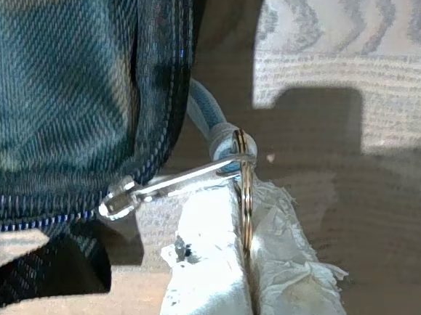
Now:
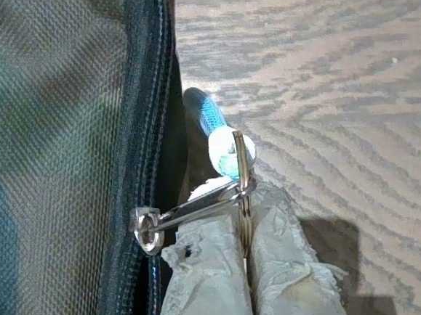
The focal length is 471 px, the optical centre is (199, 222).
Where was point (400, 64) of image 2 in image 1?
out of view
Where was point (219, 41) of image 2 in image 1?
out of view
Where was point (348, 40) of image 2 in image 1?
out of view
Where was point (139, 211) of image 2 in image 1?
moved
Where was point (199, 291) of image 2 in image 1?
moved
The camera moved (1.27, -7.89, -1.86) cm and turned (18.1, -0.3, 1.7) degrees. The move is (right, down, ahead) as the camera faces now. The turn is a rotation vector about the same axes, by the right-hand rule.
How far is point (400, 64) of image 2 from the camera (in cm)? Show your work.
Same point in image 1: out of view, so can't triangulate
Depth by eye ≈ 29.6 cm
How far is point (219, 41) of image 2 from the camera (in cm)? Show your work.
Same point in image 1: out of view, so can't triangulate
Depth by eye ≈ 29.9 cm
